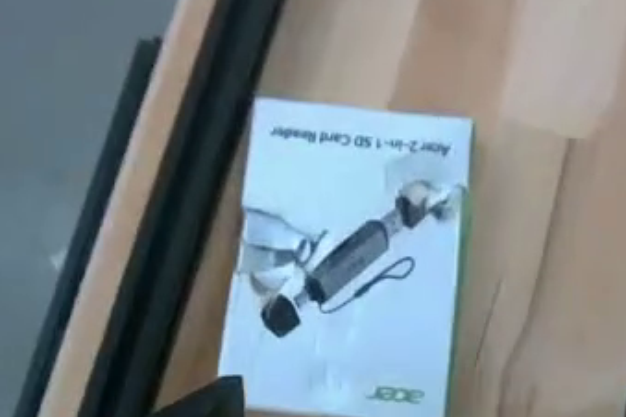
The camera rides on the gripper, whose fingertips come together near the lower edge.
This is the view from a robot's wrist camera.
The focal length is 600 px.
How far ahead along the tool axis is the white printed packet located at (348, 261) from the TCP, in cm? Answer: Looks like 11 cm.
